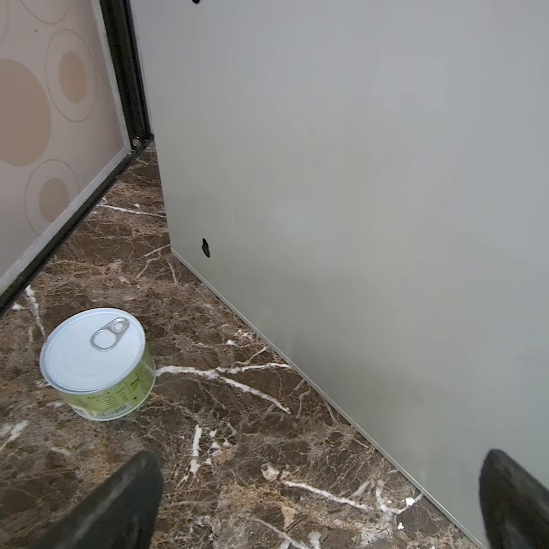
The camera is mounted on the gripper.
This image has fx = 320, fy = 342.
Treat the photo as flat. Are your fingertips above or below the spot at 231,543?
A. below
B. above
B
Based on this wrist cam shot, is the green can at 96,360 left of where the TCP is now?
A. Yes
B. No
A
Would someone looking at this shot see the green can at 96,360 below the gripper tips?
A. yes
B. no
B
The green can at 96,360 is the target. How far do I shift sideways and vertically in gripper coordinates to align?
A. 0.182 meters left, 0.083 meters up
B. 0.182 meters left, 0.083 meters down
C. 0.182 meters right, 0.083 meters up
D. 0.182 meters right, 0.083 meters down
B
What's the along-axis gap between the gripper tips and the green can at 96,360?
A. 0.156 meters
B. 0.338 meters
A
